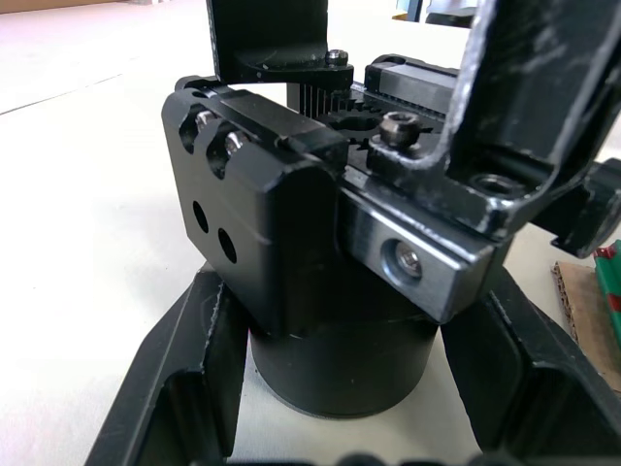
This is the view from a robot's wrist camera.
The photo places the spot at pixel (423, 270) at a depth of 5.1 cm.
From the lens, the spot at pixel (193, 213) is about 7.1 cm away.
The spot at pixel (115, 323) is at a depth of 10.1 cm.
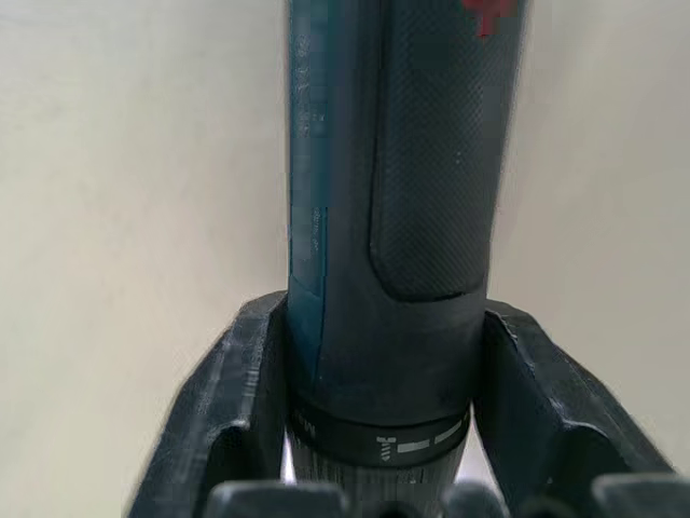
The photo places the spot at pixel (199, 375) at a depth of 6.5 cm.
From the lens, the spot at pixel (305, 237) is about 6.7 cm away.
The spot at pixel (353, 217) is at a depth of 6.2 cm.
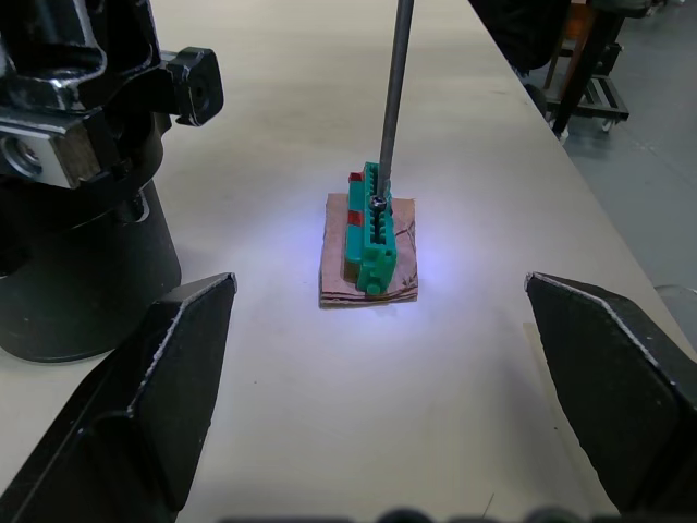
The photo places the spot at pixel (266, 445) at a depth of 8.7 cm.
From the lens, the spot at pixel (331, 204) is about 14.4 cm away.
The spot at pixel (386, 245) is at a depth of 10.8 cm.
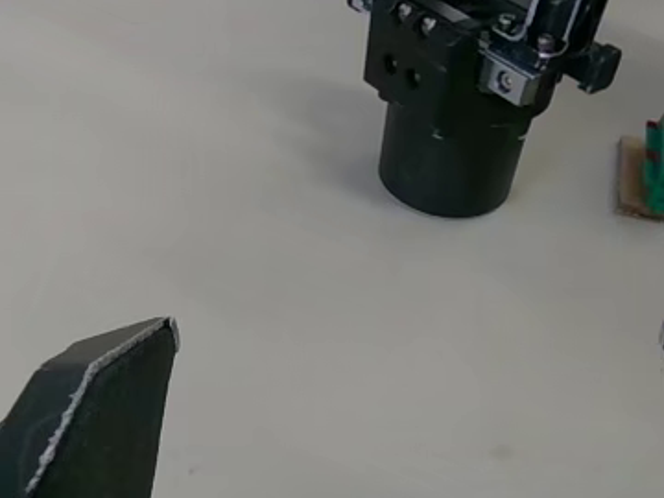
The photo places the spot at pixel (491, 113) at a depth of 21.8 cm.
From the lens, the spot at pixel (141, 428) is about 8.7 cm away.
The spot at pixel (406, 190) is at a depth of 24.4 cm.
